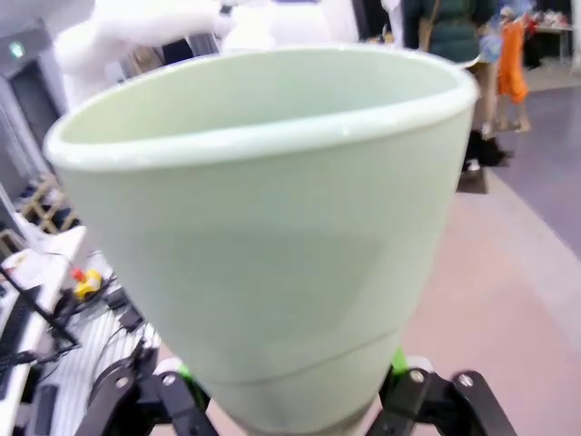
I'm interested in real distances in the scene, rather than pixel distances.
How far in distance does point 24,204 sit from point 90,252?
2.08 meters

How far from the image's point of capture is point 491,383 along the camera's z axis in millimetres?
321

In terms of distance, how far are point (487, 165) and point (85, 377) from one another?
250.7 centimetres

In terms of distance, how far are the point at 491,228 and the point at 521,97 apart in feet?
4.60

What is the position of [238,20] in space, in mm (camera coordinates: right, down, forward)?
(-95, -367, 489)

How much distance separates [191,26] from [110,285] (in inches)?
27.47

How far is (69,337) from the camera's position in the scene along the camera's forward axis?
1.957 ft

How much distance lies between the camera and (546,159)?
6.329 ft

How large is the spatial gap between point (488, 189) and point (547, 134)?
3.725ft

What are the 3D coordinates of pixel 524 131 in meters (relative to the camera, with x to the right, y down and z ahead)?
(2.013, -0.865, 2.270)

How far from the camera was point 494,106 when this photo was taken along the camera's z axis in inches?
73.33

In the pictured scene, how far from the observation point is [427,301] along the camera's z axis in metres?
0.44

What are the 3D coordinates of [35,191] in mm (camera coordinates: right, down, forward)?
(-2430, -375, 2431)

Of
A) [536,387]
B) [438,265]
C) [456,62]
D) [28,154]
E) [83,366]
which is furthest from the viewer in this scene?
[28,154]

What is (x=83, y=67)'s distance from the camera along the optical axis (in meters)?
0.52

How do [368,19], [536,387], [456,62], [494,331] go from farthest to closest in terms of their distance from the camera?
[368,19] → [456,62] → [494,331] → [536,387]

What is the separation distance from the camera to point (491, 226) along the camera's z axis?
5.360ft

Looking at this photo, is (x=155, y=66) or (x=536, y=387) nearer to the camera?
(x=536, y=387)

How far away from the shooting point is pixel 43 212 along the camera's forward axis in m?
2.44

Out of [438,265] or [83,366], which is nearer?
[438,265]

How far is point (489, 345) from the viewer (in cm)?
36.0

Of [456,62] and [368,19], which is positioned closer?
[456,62]

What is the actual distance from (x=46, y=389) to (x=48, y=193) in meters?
2.81
